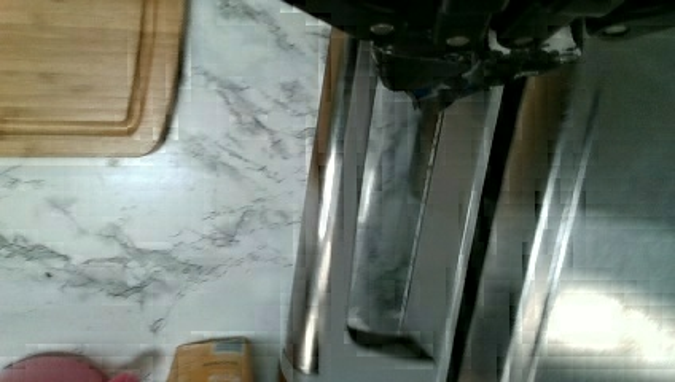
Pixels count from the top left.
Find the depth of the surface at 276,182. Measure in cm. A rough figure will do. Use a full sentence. Along the camera's viewing axis, the surface at 276,182 is 37 cm out.
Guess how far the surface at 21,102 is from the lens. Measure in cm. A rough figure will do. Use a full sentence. From the lens, the surface at 21,102 is about 31 cm away.
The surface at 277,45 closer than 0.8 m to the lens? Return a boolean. True
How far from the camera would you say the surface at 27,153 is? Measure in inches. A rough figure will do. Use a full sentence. The range from the camera to the surface at 27,153 is 12 in.
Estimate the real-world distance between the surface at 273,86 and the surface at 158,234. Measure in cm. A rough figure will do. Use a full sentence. The estimated distance from the surface at 158,234 to the surface at 273,86 is 14 cm.
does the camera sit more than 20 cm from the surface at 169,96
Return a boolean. True
